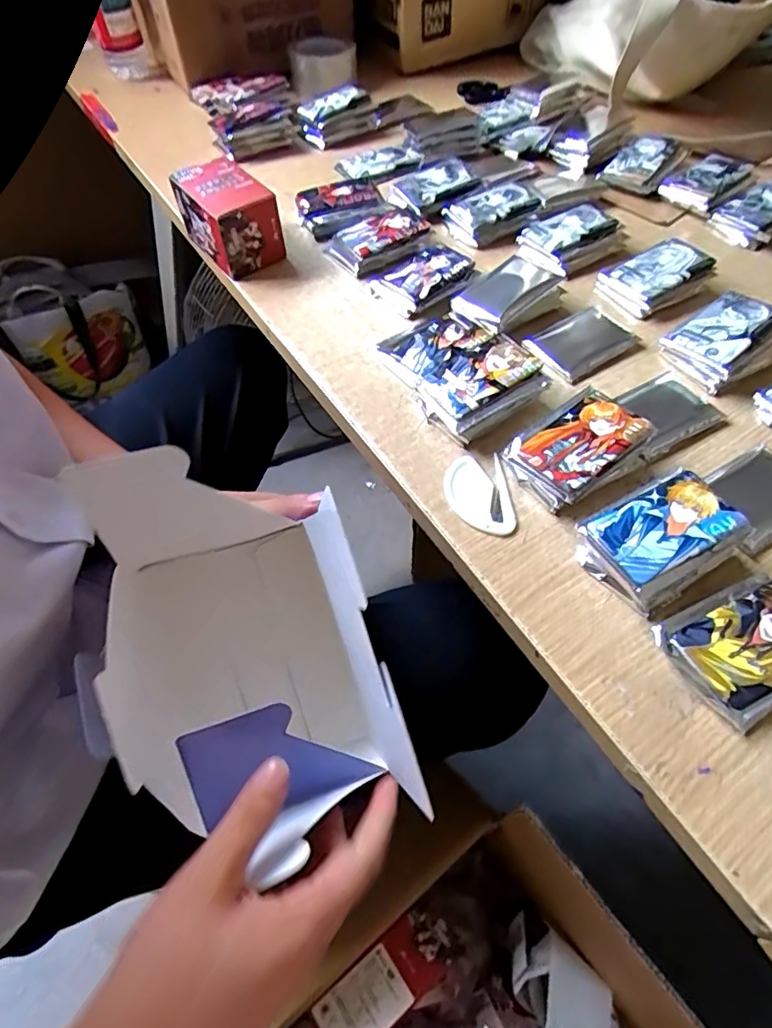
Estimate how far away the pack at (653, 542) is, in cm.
36.9
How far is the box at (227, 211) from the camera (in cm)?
53.6
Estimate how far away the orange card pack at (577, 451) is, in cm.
41.0
